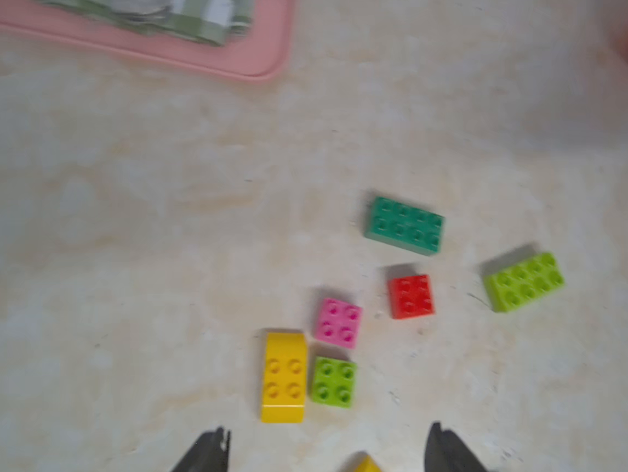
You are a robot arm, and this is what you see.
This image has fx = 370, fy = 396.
Going sideways from the left border of the picture to the yellow brick at <285, 344>, would the path cross the dark green brick at <401, 225>'s horizontal position?
(A) no
(B) yes
(A) no
To line up the gripper with the dark green brick at <401, 225>, which way, right or left, should the gripper be moved in the camera's view?
(A) left
(B) right
(B) right
When handing tools across in bottom-to-top image order, which of the pink brick at <340, 315> or the dark green brick at <401, 225> passes over last?
(A) the dark green brick
(B) the pink brick
(A) the dark green brick
After mirroring the image top-to-bottom, which would appear higher, the dark green brick at <401, 225> or the pink brick at <340, 315>?
(A) the dark green brick
(B) the pink brick
(B) the pink brick
